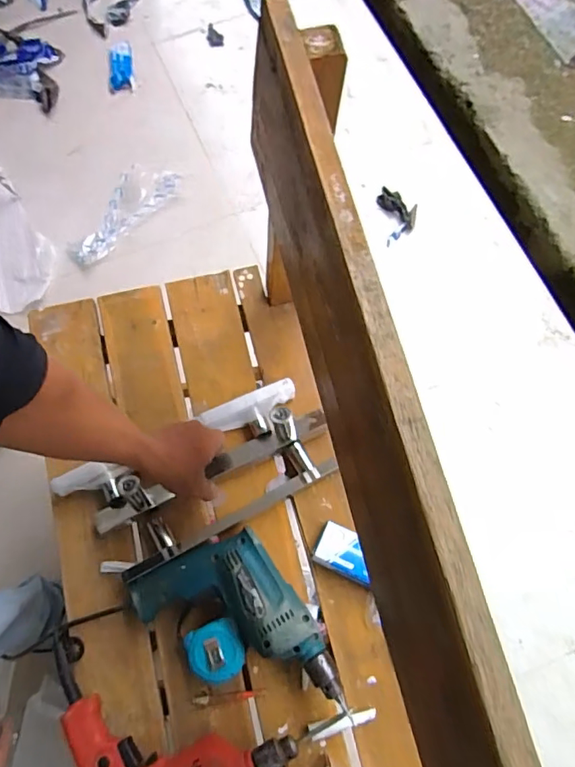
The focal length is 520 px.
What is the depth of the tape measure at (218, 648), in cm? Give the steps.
Edges: (202, 626), (227, 683)
Actual size: about 7.5 cm
Size in pixels = sqrt((227 - 202)^2 + (683 - 626)^2) = 62 px
Depth = focal length * actual size / size in pixels = 520 * 7.5 / 62 = 62.9 cm
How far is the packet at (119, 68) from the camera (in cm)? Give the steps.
Edges: (120, 43), (121, 92)
Actual size: about 12.9 cm
Size in pixels = sqrt((121 - 120)^2 + (92 - 43)^2) = 49 px
Depth = focal length * actual size / size in pixels = 520 * 12.9 / 49 = 136.9 cm
